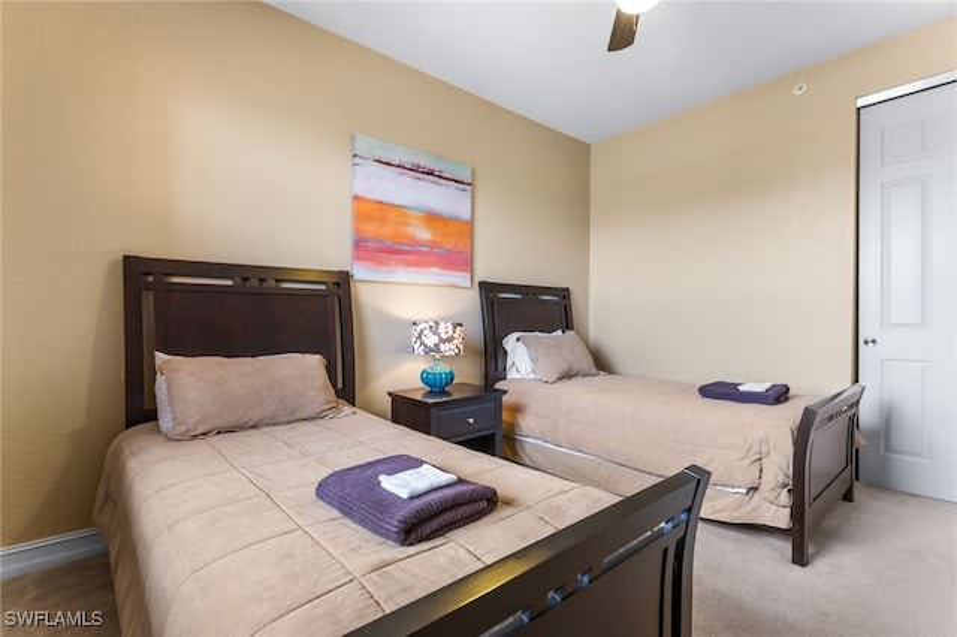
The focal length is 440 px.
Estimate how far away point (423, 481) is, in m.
1.16
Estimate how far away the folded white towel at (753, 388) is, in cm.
265.5
